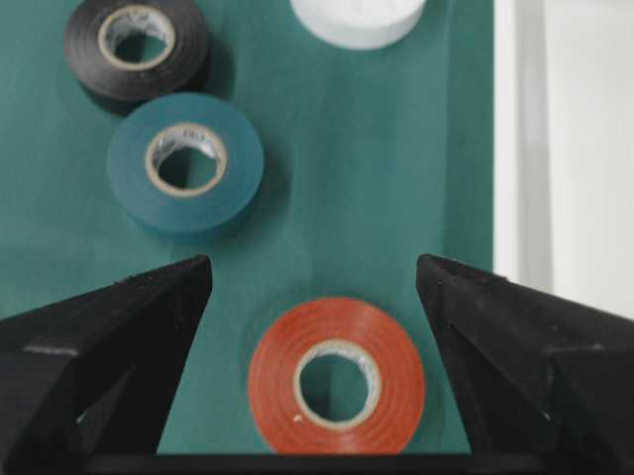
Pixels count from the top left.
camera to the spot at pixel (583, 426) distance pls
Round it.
From the viewpoint of this photo, the spot at pixel (583, 426) is 8 centimeters away.
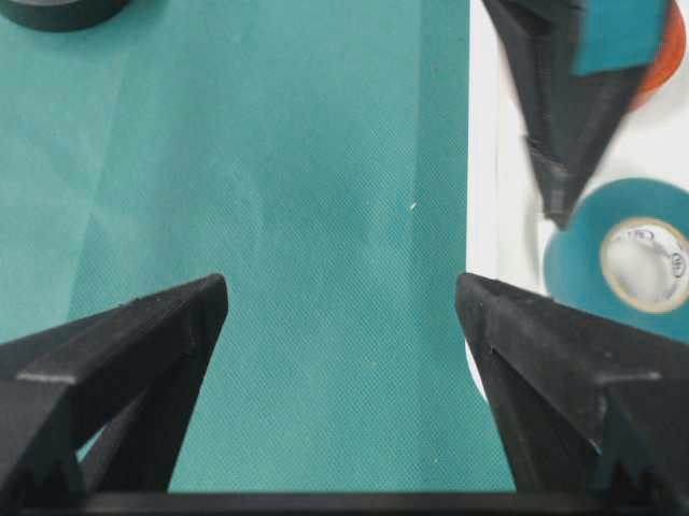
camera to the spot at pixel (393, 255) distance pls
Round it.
From the viewpoint of this photo, the spot at pixel (393, 255) is 28 centimeters away.
